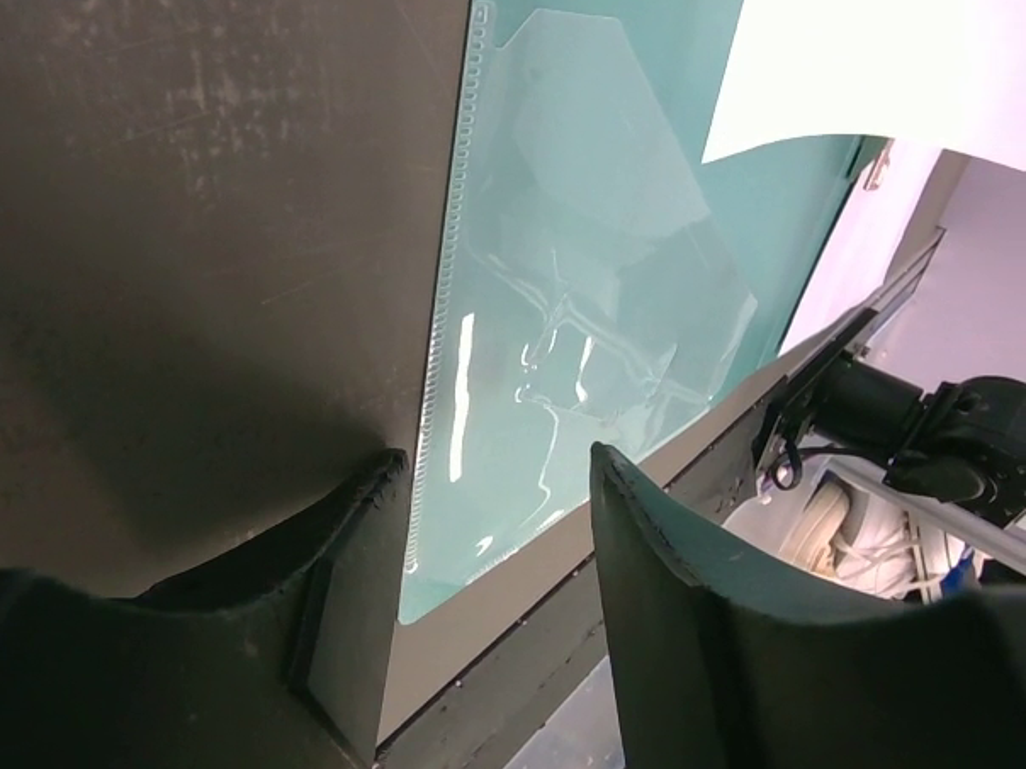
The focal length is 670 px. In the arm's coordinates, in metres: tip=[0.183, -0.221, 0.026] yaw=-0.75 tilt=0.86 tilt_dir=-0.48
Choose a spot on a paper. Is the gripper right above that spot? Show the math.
Paper: at (812, 56)
Spot straight below the gripper: (444, 428)
Error right in the picture ≈ 0.163 m
Error up in the picture ≈ 0.056 m
Picture right, in the arm's axes = (cos(yaw), sin(yaw)) = (cos(-0.75), sin(-0.75)) = (0.732, -0.682)
Picture up, in the arm's axes = (-sin(yaw), cos(yaw)) = (0.682, 0.732)
Move = error right * picture right + error up * picture up = 0.163 * (0.732, -0.682) + 0.056 * (0.682, 0.732) = (0.158, -0.070) m
Target = tip + move = (0.183, -0.221) + (0.158, -0.070) = (0.341, -0.291) m
Length of the move = sqrt(0.158^2 + (-0.070)^2) = 0.173 m
Lined up (within 0.02 m)? 0.173 >= 0.02, so no
